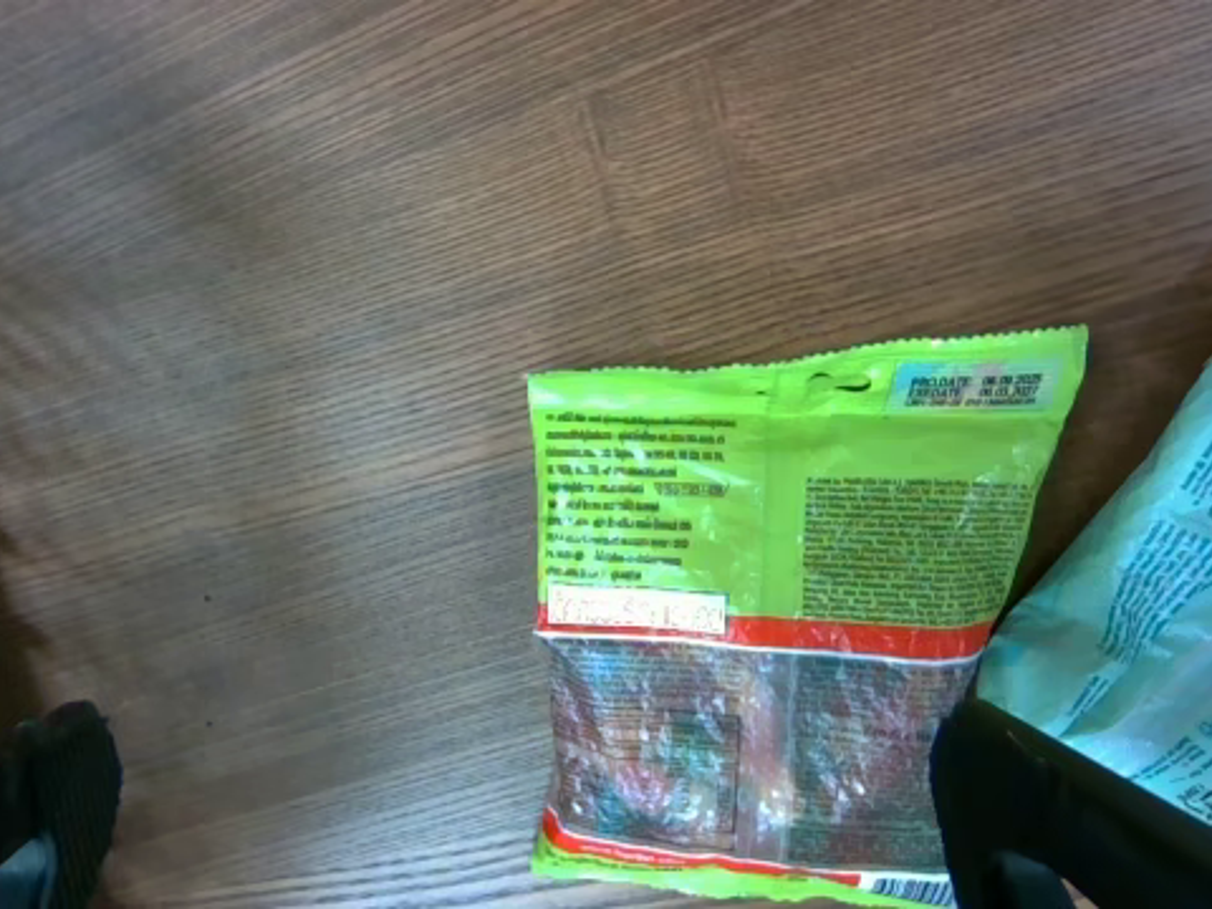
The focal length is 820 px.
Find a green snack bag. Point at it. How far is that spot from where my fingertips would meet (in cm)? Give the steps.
Where the fingertips would meet: at (521, 747), depth ≈ 9.5 cm
Green snack bag: at (789, 501), depth ≈ 21.8 cm
Forward = object depth - fingertip depth = 21.8 - 9.5 = 12.3 cm
Right of the fingertips ≈ 7.0 cm
Down from the fingertips ≈ -2.2 cm
Distance = √(forward² + right² + down²) = √(12.3² + 7.0² + (-2.2)²) = 14.3 cm
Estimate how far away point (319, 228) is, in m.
0.254
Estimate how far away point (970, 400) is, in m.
0.210
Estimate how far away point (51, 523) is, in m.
0.279
